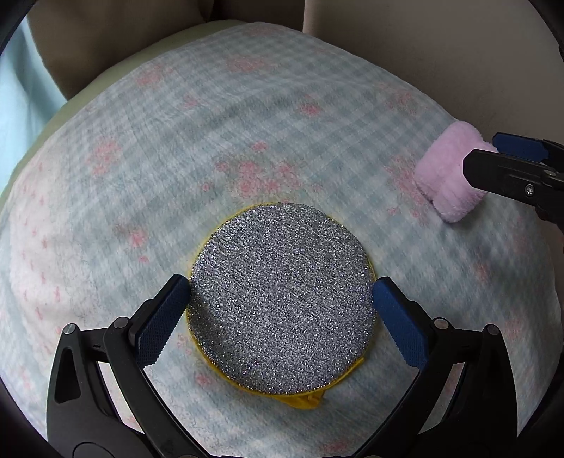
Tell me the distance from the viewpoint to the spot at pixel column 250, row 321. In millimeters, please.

106 mm

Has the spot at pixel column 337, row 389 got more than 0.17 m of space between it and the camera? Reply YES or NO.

NO

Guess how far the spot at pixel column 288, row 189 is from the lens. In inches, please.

5.1 in

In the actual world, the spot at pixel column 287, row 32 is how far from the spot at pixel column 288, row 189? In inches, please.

9.5 in

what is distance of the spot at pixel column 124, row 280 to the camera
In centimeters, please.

10.1 cm

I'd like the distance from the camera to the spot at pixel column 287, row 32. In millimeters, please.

209 mm

